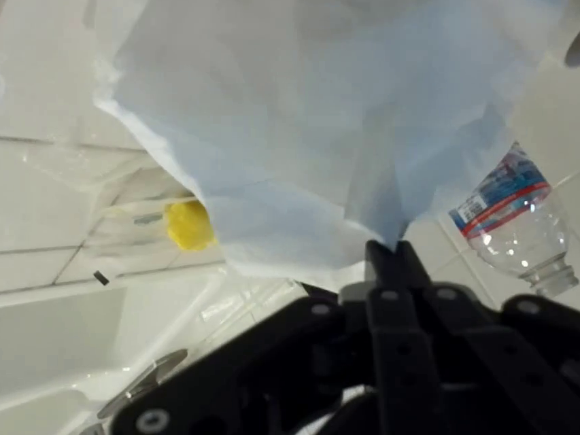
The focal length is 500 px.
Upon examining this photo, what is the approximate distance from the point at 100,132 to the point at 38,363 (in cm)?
37.1

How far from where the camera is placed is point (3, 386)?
537 mm

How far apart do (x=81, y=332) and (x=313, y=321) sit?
0.509m

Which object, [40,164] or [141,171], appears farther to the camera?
[141,171]

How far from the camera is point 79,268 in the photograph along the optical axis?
1.401ft

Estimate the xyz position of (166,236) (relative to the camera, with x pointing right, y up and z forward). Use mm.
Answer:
(-111, -17, 450)

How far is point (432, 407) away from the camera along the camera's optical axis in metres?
0.080

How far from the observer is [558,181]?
1.646 ft

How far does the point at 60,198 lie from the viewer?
327 mm

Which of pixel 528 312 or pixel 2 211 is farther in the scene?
pixel 2 211

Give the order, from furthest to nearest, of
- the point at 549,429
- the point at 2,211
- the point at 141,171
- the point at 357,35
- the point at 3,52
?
the point at 141,171 → the point at 2,211 → the point at 3,52 → the point at 357,35 → the point at 549,429

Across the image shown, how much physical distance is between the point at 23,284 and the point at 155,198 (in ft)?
0.432

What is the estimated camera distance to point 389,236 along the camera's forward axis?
158 millimetres

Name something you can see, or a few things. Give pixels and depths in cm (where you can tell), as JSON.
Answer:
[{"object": "white sheet", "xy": [297, 147]}, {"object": "sink", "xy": [12, 341], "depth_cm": 48.3}, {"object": "clear bottle", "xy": [504, 198]}]

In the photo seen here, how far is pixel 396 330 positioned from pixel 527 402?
29 millimetres

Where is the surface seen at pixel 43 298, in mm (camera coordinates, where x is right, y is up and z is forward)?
(-213, -69, 436)

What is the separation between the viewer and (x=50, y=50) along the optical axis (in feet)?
0.746

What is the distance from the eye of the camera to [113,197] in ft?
1.167
